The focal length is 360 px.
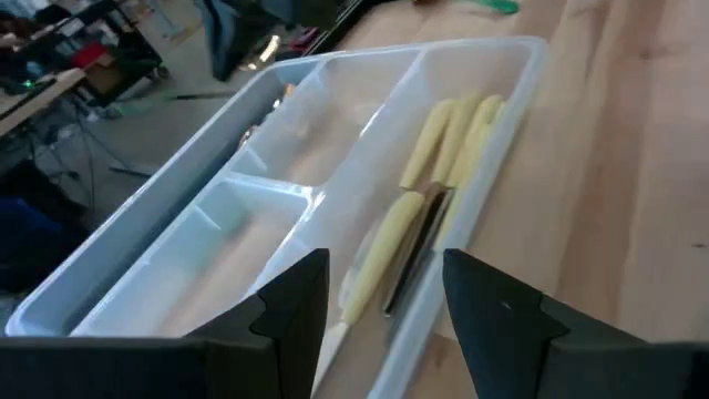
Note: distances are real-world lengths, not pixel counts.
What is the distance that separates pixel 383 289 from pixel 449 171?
4.23 inches

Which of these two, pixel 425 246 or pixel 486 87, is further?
pixel 486 87

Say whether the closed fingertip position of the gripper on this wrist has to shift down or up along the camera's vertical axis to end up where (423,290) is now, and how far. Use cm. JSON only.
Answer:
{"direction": "down", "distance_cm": 2.5}

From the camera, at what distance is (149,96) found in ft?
12.141

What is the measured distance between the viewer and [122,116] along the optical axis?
3.630 meters

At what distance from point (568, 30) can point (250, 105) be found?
37.3 cm

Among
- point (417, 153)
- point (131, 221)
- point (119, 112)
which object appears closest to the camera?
point (417, 153)

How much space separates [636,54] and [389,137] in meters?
0.222

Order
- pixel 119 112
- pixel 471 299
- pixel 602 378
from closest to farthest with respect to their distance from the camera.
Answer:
pixel 602 378 < pixel 471 299 < pixel 119 112

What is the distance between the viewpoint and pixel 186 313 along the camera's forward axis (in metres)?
0.302

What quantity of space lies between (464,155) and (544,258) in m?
0.102

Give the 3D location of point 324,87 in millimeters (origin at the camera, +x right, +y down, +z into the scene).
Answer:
(-38, -133, 413)

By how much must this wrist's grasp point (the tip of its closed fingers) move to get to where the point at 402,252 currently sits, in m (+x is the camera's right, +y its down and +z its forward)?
(0.022, 0.016, 0.146)

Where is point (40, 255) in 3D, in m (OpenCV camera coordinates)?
(-1.778, 0.295, 1.993)

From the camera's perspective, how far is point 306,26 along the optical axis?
262 mm

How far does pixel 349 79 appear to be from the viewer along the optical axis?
42.2 cm

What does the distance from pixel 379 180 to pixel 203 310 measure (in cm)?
18.3

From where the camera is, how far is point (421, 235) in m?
0.254

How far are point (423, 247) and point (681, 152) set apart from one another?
177 millimetres

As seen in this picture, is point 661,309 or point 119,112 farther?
point 119,112

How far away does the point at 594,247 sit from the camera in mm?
212

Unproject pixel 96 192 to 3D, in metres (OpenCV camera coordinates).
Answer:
(-1.909, -0.079, 2.608)

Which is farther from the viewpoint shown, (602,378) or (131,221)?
(131,221)

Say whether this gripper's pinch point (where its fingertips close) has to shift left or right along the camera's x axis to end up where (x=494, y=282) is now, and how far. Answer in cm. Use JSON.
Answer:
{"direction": "right", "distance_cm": 2.1}

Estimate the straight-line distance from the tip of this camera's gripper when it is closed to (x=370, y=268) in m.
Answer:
0.144

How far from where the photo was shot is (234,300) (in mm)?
291

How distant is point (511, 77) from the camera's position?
0.306 metres
